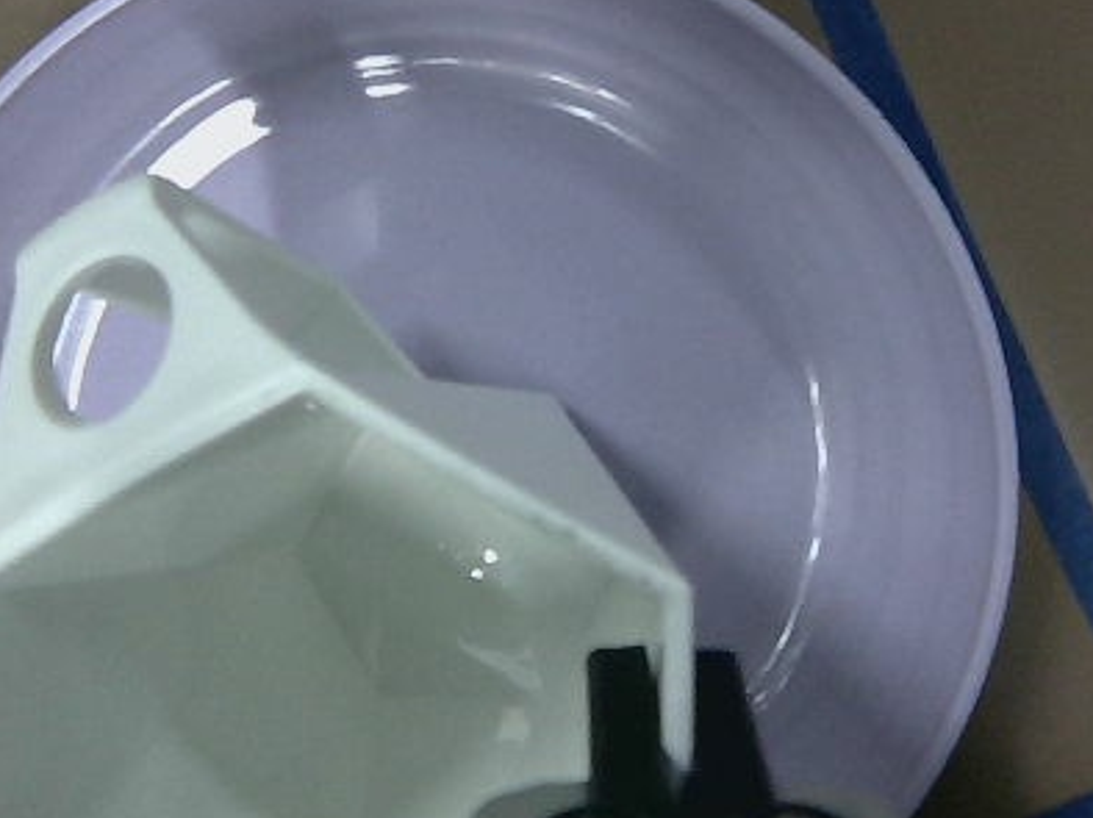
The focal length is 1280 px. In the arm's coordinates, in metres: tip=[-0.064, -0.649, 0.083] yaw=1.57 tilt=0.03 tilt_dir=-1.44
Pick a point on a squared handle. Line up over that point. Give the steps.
Squared handle: at (101, 336)
Going straight down, the gripper lands at: (655, 519)
Offset right in the picture: about -0.099 m
Offset up in the picture: about 0.037 m
Picture right, in the arm's axes = (cos(yaw), sin(yaw)) = (cos(1.57), sin(1.57)) = (0.001, 1.000)
Picture up, in the arm's axes = (-sin(yaw), cos(yaw)) = (-1.000, 0.001)
Move = offset right * picture right + offset up * picture up = -0.099 * (0.001, 1.000) + 0.037 * (-1.000, 0.001) = (-0.037, -0.099) m
Goal = tip + move = (-0.064, -0.649) + (-0.037, -0.099) = (-0.101, -0.748) m
Length of the move = sqrt((-0.037)^2 + (-0.099)^2) = 0.106 m
Already lined up (within 0.02 m)? 0.106 >= 0.02, so no
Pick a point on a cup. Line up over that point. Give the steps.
Cup: at (292, 528)
Going straight down, the gripper lands at: (655, 519)
Offset right in the picture: about -0.063 m
Offset up in the picture: about 0.005 m
Picture right, in the arm's axes = (cos(yaw), sin(yaw)) = (cos(1.57), sin(1.57)) = (0.001, 1.000)
Picture up, in the arm's axes = (-sin(yaw), cos(yaw)) = (-1.000, 0.001)
Move = offset right * picture right + offset up * picture up = -0.063 * (0.001, 1.000) + 0.005 * (-1.000, 0.001) = (-0.005, -0.063) m
Goal = tip + move = (-0.064, -0.649) + (-0.005, -0.063) = (-0.069, -0.712) m
Length of the move = sqrt((-0.005)^2 + (-0.063)^2) = 0.063 m
Already lined up (within 0.02 m)? 0.063 >= 0.02, so no
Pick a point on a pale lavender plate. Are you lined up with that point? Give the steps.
Pale lavender plate: at (794, 281)
Going straight down, the gripper lands at: (655, 519)
Offset right in the picture: about 0.025 m
Offset up in the picture: about 0.045 m
Picture right, in the arm's axes = (cos(yaw), sin(yaw)) = (cos(1.57), sin(1.57)) = (0.001, 1.000)
Picture up, in the arm's axes = (-sin(yaw), cos(yaw)) = (-1.000, 0.001)
Move = offset right * picture right + offset up * picture up = 0.025 * (0.001, 1.000) + 0.045 * (-1.000, 0.001) = (-0.045, 0.025) m
Goal = tip + move = (-0.064, -0.649) + (-0.045, 0.025) = (-0.109, -0.624) m
Length of the move = sqrt((-0.045)^2 + 0.025^2) = 0.051 m
Lined up (within 0.02 m)? 0.051 >= 0.02, so no
